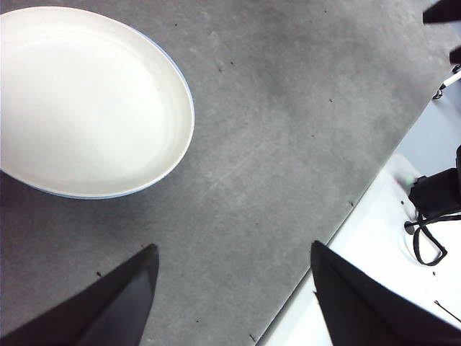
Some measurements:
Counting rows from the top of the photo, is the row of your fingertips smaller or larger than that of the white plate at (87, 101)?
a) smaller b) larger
b
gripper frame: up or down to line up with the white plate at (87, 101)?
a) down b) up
b
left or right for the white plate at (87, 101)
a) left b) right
a
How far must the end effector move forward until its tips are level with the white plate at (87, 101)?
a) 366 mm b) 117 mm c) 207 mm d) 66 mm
c
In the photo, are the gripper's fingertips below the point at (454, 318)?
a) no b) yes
a
